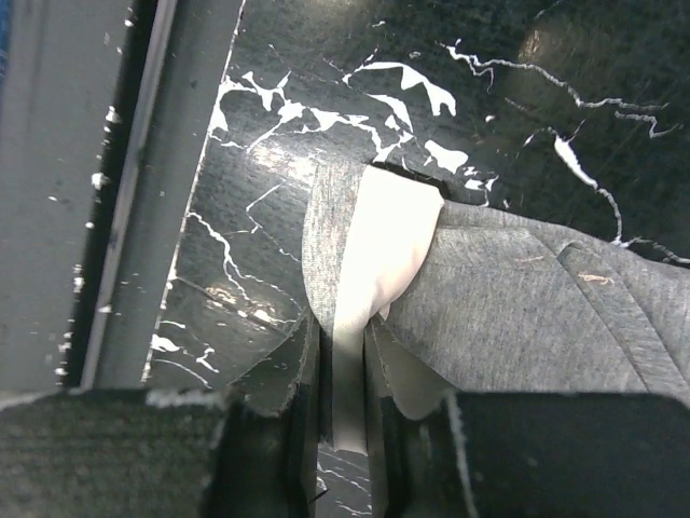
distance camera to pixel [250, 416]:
4.0 centimeters
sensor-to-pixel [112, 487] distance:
2.9 centimeters
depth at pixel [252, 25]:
14.9 centimeters
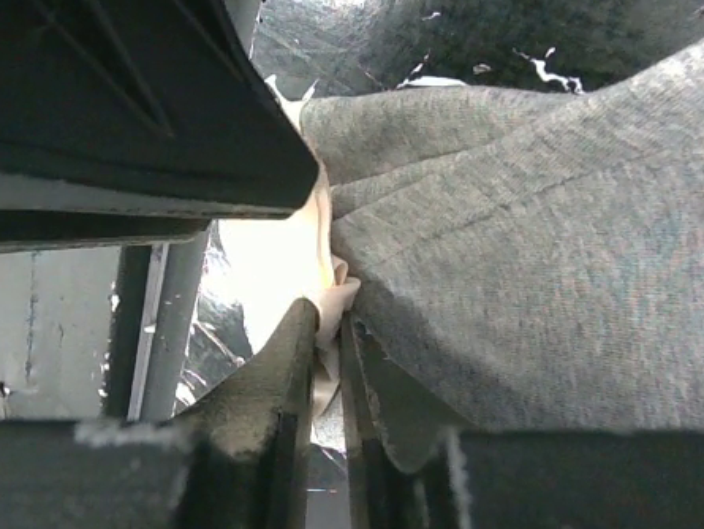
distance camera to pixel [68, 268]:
25.5 centimeters
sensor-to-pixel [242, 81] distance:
10.6 centimeters
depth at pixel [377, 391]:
9.3 centimeters
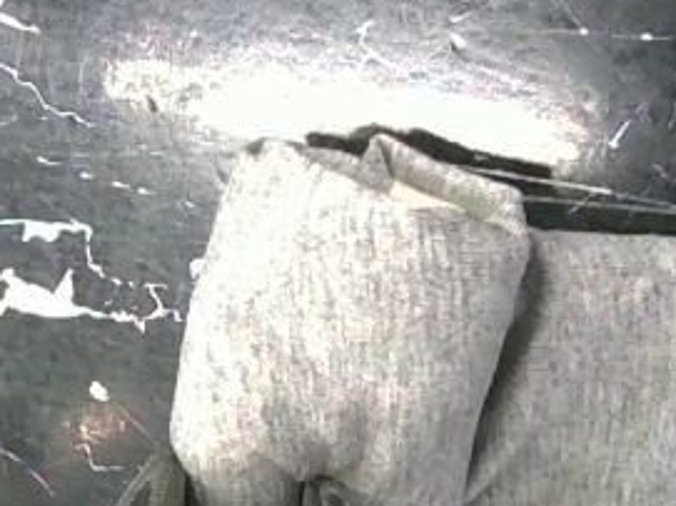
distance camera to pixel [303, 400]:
12.8 centimeters
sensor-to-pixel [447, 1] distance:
14.9 centimeters
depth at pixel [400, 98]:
15.3 centimeters
